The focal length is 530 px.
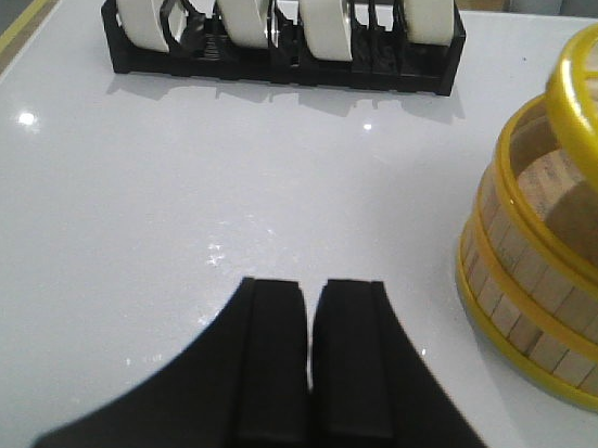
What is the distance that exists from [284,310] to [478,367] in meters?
0.335

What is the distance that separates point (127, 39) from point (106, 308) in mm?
342

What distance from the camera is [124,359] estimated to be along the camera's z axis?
392mm

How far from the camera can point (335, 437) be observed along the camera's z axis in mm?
74

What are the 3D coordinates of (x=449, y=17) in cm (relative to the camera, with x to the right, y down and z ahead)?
(16.6, -22.6, 57.3)

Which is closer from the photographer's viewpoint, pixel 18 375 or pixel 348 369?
pixel 348 369

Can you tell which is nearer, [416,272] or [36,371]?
[36,371]

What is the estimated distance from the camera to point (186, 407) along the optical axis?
7.1cm

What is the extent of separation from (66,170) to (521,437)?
1.474ft

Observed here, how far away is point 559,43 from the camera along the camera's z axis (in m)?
0.734

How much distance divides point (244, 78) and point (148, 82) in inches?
4.45

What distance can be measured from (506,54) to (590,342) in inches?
19.52

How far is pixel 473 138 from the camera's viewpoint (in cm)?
58.2

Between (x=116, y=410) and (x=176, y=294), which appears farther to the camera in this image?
(x=176, y=294)

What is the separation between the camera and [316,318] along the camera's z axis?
11.2 cm

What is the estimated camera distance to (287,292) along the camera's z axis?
4.33 inches

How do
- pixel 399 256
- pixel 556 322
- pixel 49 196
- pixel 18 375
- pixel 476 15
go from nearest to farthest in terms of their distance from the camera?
pixel 556 322 → pixel 18 375 → pixel 399 256 → pixel 49 196 → pixel 476 15

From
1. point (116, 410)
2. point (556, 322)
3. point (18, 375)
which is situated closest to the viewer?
point (116, 410)

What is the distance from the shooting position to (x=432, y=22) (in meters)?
0.580

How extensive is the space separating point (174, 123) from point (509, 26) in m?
0.511

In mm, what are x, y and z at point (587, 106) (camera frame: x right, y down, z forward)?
(149, -60, 270)

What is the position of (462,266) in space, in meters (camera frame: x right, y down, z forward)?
(0.134, 0.035, 0.437)

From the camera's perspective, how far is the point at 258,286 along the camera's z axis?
4.42 inches
